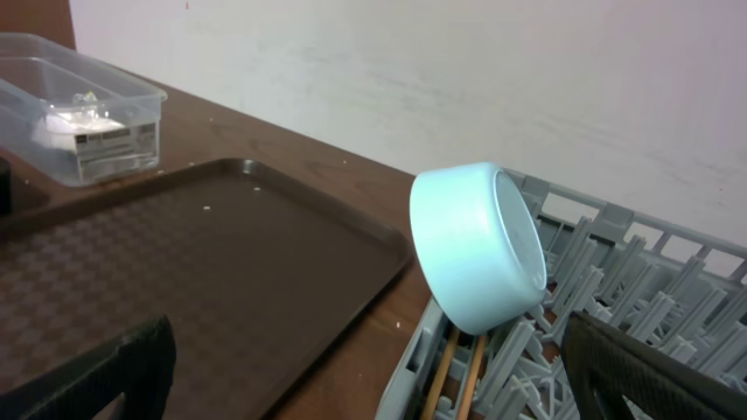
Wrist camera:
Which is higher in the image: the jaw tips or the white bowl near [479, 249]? the white bowl near [479, 249]
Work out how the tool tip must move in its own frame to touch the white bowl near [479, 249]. right by 2.4 inches, down by 1.5 inches, forward by 4.4 inches
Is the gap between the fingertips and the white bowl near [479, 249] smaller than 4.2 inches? no
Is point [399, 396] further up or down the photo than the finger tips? down
